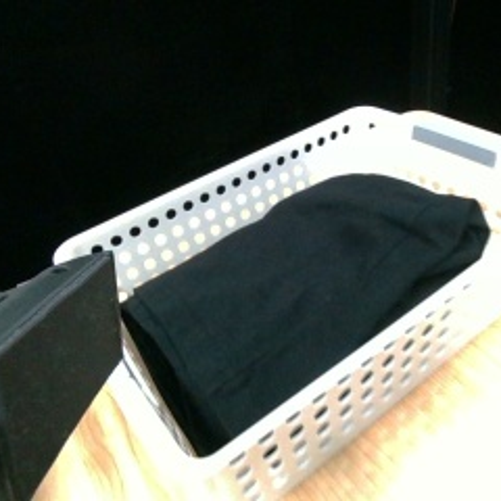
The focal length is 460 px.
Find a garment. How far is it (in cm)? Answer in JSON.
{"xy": [251, 318], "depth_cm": 28.3}
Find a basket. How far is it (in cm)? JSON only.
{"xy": [368, 140], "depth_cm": 42.5}
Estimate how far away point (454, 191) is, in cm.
36.7
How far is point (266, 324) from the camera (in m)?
0.275
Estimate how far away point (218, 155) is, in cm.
121.4
